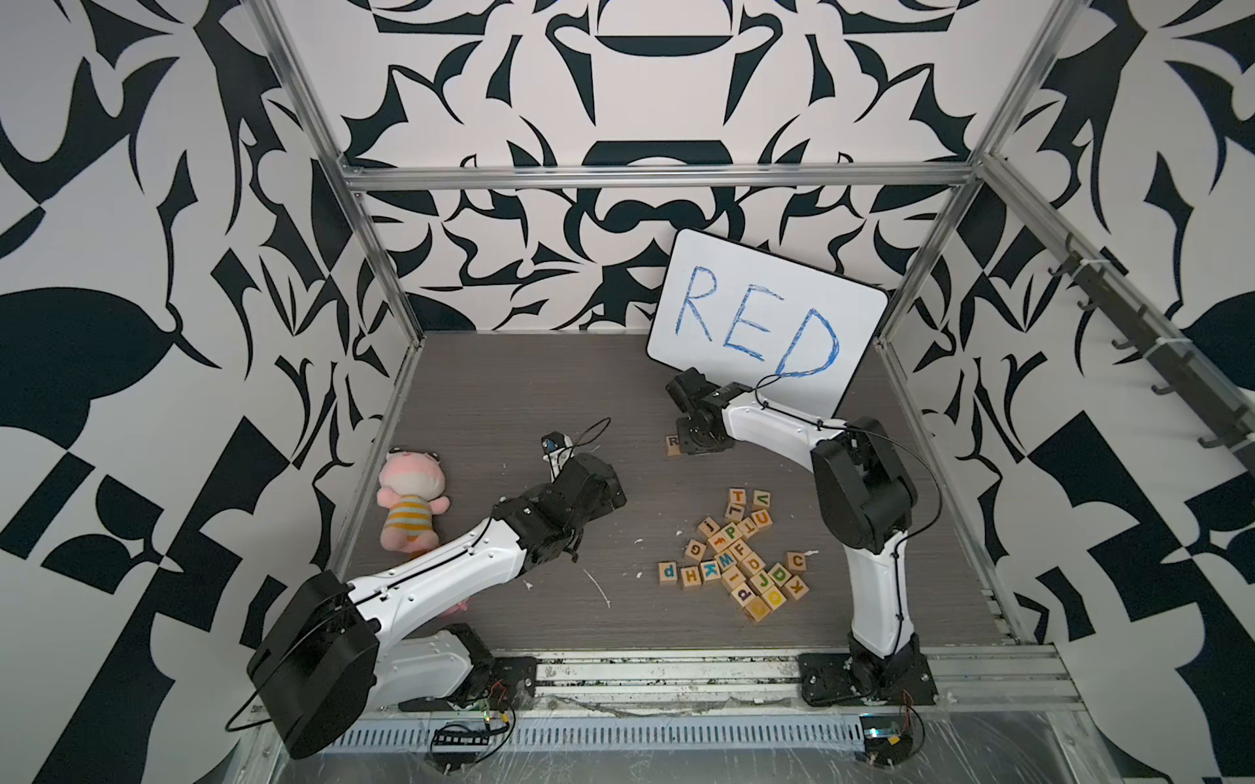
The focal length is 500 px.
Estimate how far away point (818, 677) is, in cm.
75.5
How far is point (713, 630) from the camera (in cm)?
80.8
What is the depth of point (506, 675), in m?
0.759
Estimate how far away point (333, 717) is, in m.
0.419
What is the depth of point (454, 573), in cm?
50.9
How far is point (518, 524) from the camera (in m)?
0.588
